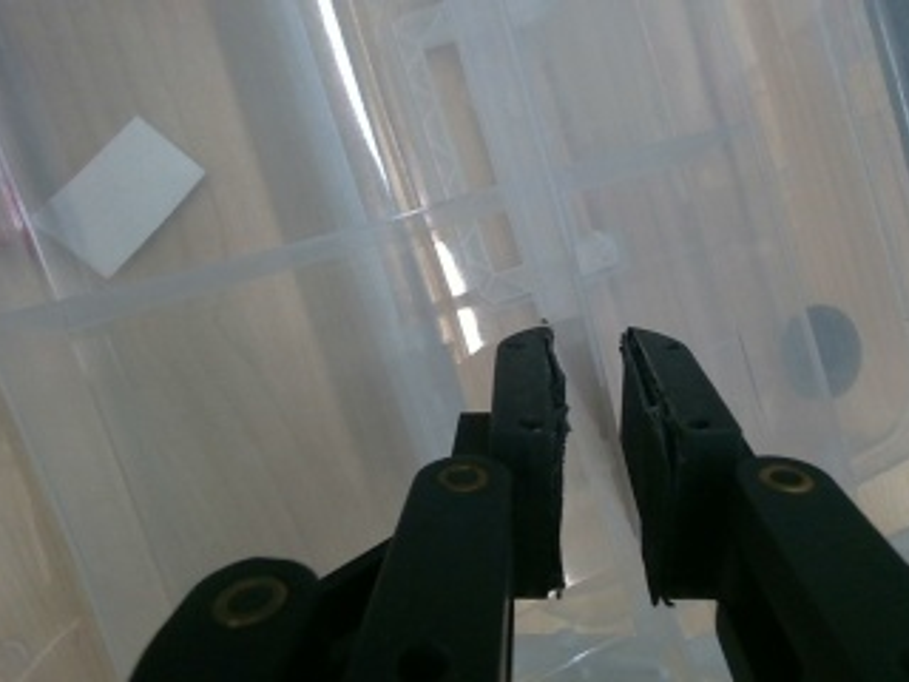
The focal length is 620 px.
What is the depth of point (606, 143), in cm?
27.5
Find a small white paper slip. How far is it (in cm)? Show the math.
Location: (115, 206)
Endpoints: (69, 248), (172, 145)
Span in pixels = sqrt((172 - 69)^2 + (248 - 145)^2) = 146 px
Physical span: about 5.1 cm
Distance = focal length * physical span / span in pixels = 620 * 5.1 / 146 = 21.7 cm
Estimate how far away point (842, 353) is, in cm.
31.3
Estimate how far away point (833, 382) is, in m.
0.31
